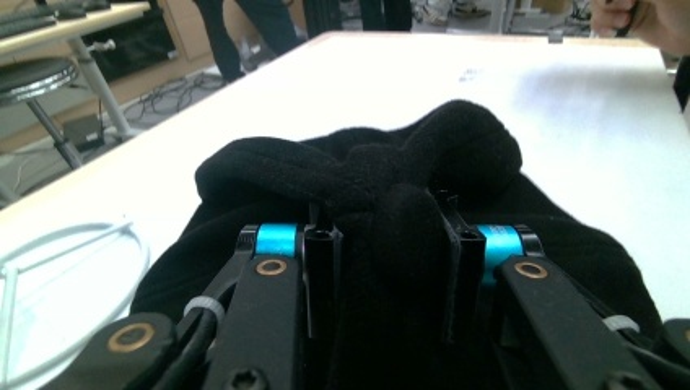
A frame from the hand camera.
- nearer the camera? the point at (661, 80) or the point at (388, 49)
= point at (661, 80)
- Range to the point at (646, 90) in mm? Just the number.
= 382
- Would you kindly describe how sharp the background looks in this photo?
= The background looks soft and somewhat blurry, with little fine detail.
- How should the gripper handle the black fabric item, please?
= Pinch a raised fold gently and lift it slowly so the fabric doesn't snag or slip.
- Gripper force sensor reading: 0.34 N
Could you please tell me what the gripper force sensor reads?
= 0.34 N
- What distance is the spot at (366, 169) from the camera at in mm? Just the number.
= 104
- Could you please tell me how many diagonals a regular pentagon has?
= A regular pentagon has five diagonals.
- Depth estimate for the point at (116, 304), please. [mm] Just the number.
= 227
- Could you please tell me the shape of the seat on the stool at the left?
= Round
